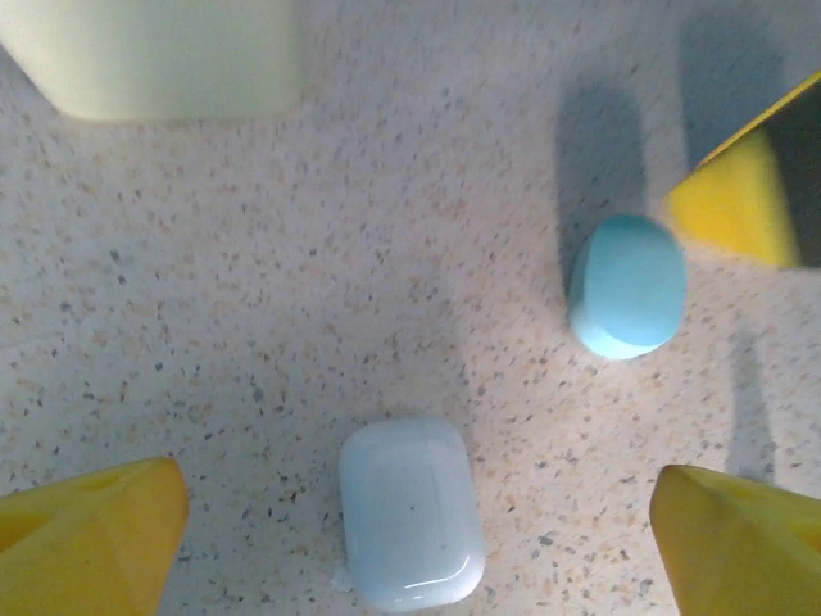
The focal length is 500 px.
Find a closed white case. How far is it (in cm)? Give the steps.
Pixel: (411, 511)
Edges: (343, 521), (476, 506)
Size in the image = sqrt((476 - 343)^2 + (521 - 506)^2) = 134 px
Real size ≈ 4.4 cm
Depth = focal length * real size / size in the image = 500 * 4.4 / 134 = 16.4 cm
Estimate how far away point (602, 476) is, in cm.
18.9
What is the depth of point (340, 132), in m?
0.235
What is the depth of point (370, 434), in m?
0.171
